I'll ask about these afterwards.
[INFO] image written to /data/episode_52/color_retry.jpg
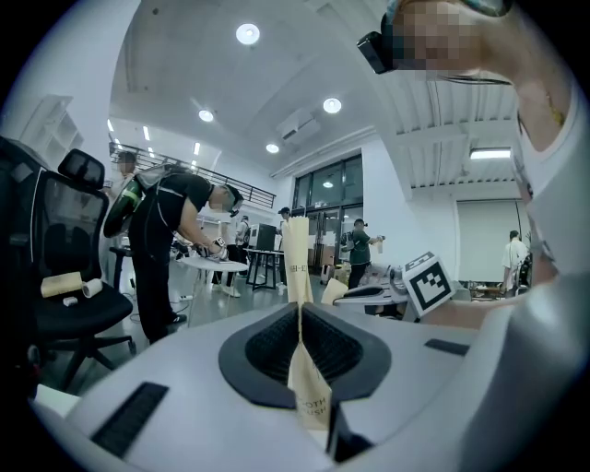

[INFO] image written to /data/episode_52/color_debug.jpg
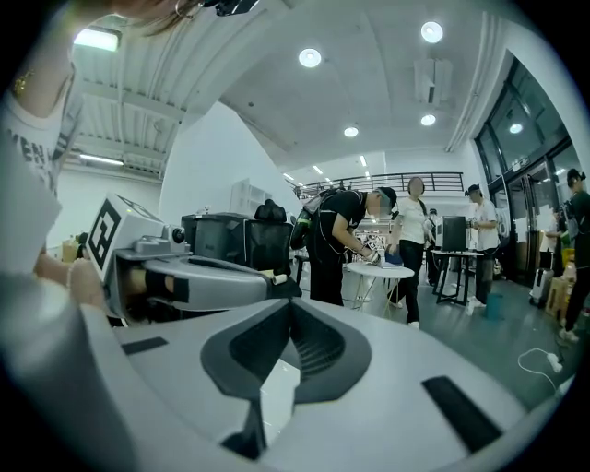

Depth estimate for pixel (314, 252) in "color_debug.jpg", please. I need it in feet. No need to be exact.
4 feet
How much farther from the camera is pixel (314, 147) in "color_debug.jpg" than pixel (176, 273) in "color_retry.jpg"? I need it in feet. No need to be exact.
12 feet
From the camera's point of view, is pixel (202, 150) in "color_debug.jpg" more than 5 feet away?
Yes
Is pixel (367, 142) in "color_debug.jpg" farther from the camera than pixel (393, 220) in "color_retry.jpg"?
Yes
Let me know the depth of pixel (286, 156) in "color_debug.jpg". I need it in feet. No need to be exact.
23 feet
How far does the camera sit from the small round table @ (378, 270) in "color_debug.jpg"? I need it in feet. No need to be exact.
3 feet
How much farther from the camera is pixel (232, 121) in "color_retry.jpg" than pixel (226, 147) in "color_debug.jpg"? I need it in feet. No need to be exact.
6 feet
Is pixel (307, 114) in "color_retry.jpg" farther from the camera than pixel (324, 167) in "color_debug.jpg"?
No
